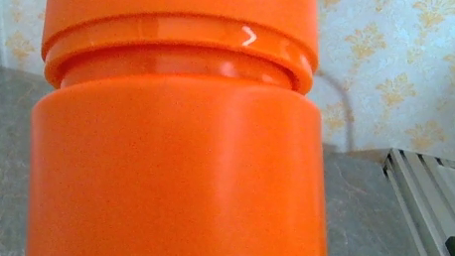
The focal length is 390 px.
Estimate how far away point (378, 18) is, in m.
0.558
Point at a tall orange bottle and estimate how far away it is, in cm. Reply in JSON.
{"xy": [177, 220], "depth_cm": 4.9}
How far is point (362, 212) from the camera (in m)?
0.489
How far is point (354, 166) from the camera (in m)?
0.582
